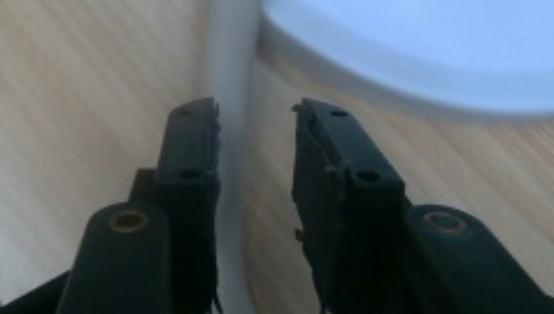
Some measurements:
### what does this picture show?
it's a close view of two dark gripper fingers over a light wood-grain surface, with a pale strip running behind them and a pale, curved-edge object at the top right.

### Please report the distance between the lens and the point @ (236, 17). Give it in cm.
13.7

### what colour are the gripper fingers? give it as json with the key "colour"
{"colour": "black"}

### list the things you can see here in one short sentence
there's a two-fingered gripper, a wood-grain surface, a pale strip and a pale object with a curved edge.

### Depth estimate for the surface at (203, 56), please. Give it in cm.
14.0

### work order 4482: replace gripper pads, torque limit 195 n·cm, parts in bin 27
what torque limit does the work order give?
the torque limit is 195 n·cm.

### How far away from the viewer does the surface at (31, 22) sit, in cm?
13.4

